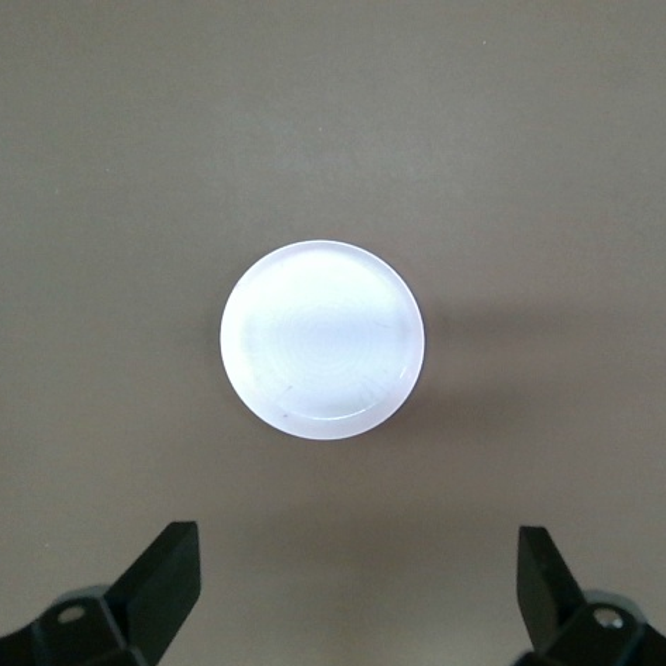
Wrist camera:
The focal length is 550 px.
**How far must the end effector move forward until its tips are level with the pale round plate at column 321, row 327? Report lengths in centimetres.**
roughly 35.4 centimetres

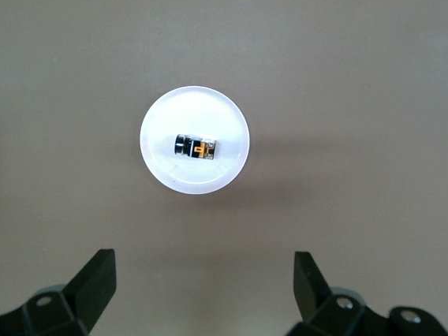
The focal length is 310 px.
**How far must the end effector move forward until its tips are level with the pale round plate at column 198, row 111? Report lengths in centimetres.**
roughly 37.6 centimetres

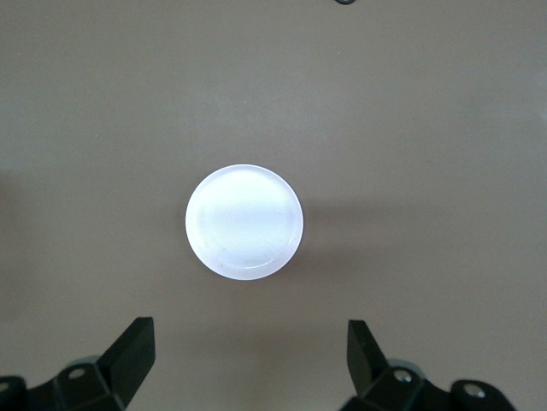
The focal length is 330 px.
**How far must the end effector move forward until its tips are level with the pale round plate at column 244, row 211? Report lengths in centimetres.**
roughly 37.7 centimetres

